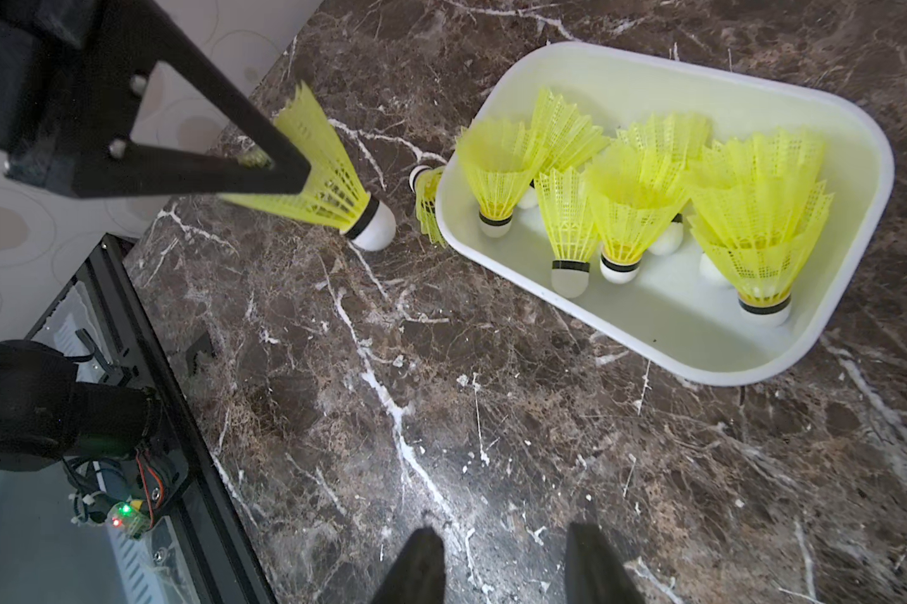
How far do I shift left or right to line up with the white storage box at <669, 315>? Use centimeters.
10.8 centimeters right

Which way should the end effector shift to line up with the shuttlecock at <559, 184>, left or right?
right

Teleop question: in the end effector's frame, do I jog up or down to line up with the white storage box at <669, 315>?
down

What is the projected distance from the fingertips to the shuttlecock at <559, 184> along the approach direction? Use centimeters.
22.3 centimeters

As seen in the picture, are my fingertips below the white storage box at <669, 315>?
yes

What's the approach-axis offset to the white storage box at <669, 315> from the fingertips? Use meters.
0.189 meters

